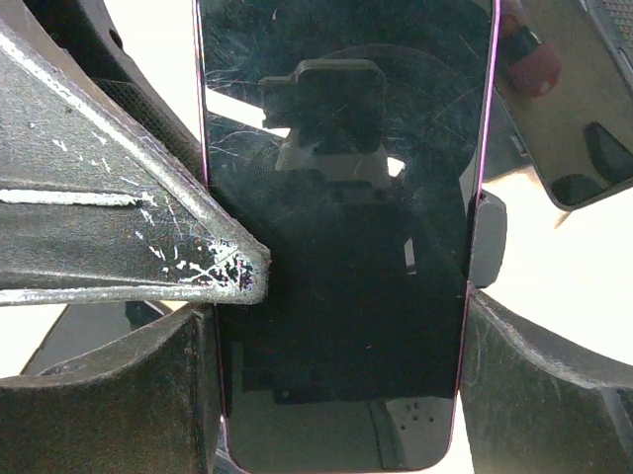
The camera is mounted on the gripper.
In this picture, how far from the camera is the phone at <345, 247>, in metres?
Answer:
0.112 m.
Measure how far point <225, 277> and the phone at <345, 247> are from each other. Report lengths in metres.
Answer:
0.031 m.
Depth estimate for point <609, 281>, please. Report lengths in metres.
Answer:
0.272 m.
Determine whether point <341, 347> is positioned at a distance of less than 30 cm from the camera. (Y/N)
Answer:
Y.
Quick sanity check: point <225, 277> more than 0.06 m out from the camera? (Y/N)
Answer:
Y.
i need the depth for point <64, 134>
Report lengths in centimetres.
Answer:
9.5 cm.
